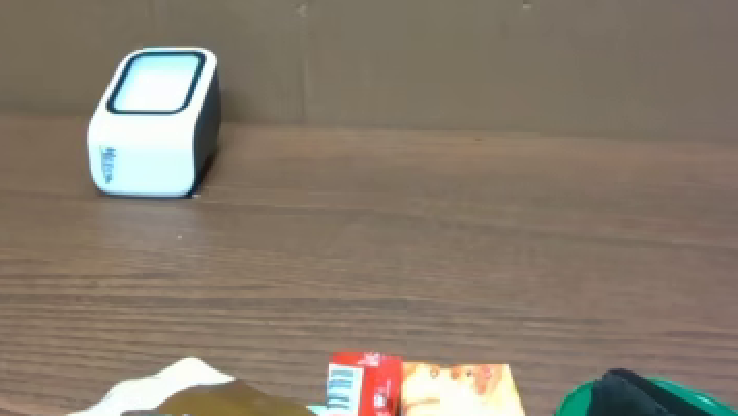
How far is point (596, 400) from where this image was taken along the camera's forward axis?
0.330 ft

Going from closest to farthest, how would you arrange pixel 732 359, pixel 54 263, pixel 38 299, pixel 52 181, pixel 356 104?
1. pixel 732 359
2. pixel 38 299
3. pixel 54 263
4. pixel 52 181
5. pixel 356 104

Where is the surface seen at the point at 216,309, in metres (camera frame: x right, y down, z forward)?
(-0.094, 0.061, 0.404)

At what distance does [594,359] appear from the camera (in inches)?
14.80

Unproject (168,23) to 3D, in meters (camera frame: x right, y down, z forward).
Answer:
(-0.195, -0.179, 0.621)

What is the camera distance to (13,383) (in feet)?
1.132

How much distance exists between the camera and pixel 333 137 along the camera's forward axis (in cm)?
61.9

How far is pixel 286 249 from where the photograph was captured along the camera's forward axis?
1.513 feet

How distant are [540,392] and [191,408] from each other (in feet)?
0.562

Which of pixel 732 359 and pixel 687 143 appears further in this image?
pixel 687 143

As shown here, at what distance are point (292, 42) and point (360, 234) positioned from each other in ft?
0.750

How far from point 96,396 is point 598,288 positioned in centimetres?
29.4

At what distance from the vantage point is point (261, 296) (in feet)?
1.362

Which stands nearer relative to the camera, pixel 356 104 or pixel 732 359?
pixel 732 359

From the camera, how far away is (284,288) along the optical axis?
42.4cm

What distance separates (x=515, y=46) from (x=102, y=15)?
1.295 ft

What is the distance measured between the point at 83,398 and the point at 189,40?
1.279ft

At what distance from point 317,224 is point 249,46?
225 mm

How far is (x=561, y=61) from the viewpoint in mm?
586

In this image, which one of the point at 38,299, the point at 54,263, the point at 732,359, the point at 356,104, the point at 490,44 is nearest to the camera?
the point at 732,359

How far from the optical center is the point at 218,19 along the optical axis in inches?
24.09

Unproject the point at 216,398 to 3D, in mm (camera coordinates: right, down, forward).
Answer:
(-71, 88, 310)

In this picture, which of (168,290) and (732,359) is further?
(168,290)
